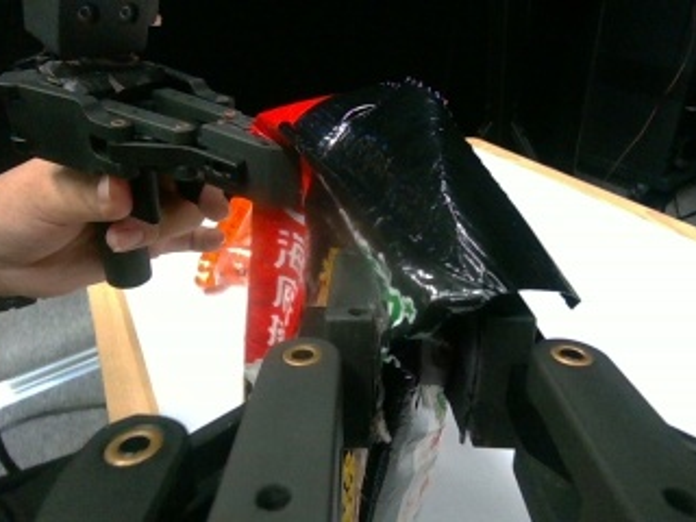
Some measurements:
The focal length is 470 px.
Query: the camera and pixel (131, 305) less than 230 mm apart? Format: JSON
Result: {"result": false}
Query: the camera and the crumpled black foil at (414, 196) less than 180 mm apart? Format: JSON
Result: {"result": true}
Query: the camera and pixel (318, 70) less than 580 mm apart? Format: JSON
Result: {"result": false}
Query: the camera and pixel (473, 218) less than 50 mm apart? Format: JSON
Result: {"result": false}
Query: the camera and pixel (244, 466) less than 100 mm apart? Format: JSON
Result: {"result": true}
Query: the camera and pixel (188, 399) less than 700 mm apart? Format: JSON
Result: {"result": true}
